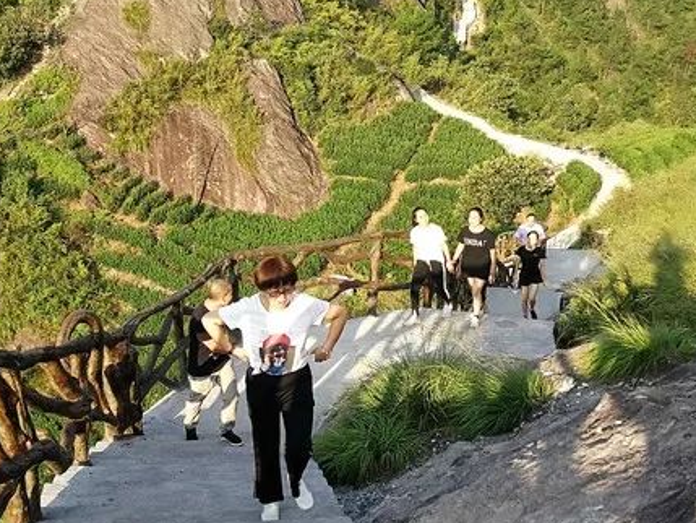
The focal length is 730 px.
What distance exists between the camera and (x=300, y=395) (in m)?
3.86

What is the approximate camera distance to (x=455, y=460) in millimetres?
4691

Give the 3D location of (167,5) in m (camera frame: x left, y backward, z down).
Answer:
(6.80, -26.94, -9.63)

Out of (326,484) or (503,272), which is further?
(503,272)

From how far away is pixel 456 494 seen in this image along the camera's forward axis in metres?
3.85

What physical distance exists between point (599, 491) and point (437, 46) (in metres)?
36.8

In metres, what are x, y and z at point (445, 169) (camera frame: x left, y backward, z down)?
(-3.43, -27.04, -3.31)

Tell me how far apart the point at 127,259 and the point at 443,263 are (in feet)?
47.5

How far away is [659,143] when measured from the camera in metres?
27.2

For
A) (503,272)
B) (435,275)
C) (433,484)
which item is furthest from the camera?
(503,272)

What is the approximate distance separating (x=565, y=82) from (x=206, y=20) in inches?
1378

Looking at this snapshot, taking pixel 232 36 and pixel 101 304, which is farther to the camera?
pixel 232 36

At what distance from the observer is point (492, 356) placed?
710 centimetres

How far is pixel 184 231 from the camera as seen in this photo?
23035mm

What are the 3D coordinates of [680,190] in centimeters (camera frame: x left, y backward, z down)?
(-552, -1303, -118)

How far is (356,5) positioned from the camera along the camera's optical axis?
35901 mm

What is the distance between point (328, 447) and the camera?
5.39 m

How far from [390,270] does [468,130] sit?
1015 centimetres

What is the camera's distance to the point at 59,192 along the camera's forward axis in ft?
72.7

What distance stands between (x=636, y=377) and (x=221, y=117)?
73.4 feet

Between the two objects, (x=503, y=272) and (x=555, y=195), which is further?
(x=555, y=195)

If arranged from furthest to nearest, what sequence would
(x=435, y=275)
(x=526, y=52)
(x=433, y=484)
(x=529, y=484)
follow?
(x=526, y=52) → (x=435, y=275) → (x=433, y=484) → (x=529, y=484)

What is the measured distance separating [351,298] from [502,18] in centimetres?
4922
